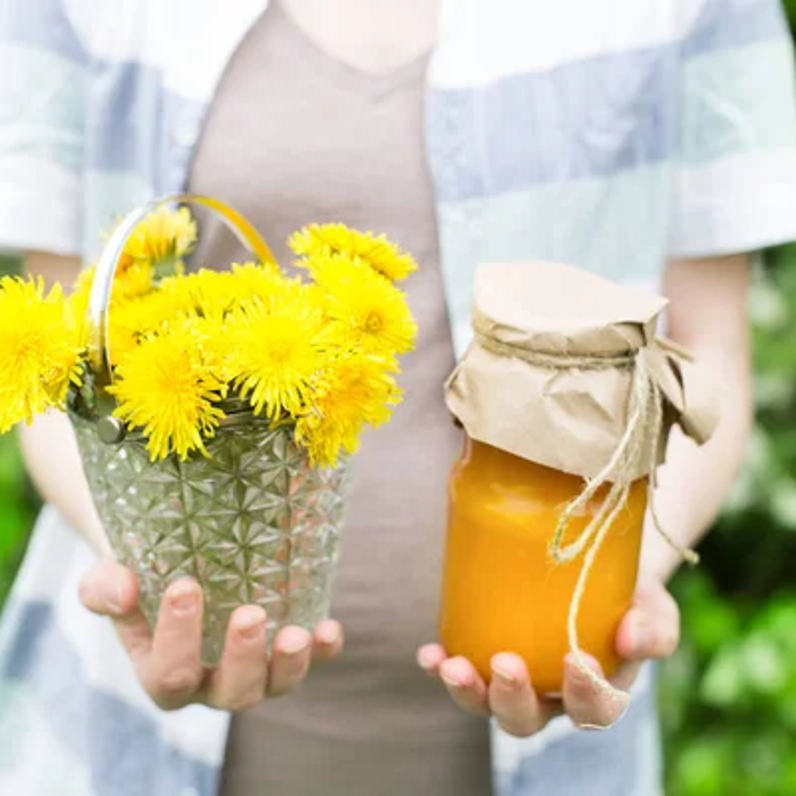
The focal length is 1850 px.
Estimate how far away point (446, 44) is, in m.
0.81
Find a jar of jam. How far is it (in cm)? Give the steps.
Position in the image: (556, 462)
Edges: (536, 685), (584, 271)
Apparent size = sqrt((584 - 536)^2 + (685 - 271)^2) = 417 px
Physical size: about 15.7 cm
Depth = focal length * physical size / apparent size = 1850 * 15.7 / 417 = 69.7 cm
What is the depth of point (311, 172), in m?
0.82
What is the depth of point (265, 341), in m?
0.64
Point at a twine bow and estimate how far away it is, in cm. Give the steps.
Position in the image: (613, 466)
Edges: (601, 689), (613, 355)
Apparent size = sqrt((613 - 601)^2 + (689 - 355)^2) = 334 px
Physical size: about 12.3 cm
Depth = focal length * physical size / apparent size = 1850 * 12.3 / 334 = 68.1 cm
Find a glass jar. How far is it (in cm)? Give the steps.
Position in the image: (526, 570)
Edges: (486, 444), (562, 685)
Apparent size = sqrt((562 - 486)^2 + (685 - 444)^2) = 253 px
Physical size: about 9.7 cm
Depth = focal length * physical size / apparent size = 1850 * 9.7 / 253 = 70.9 cm
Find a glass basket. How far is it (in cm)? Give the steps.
Position in the image: (211, 494)
Edges: (100, 259), (275, 633)
Apparent size = sqrt((275 - 100)^2 + (633 - 259)^2) = 413 px
Physical size: about 15.6 cm
Depth = focal length * physical size / apparent size = 1850 * 15.6 / 413 = 69.9 cm
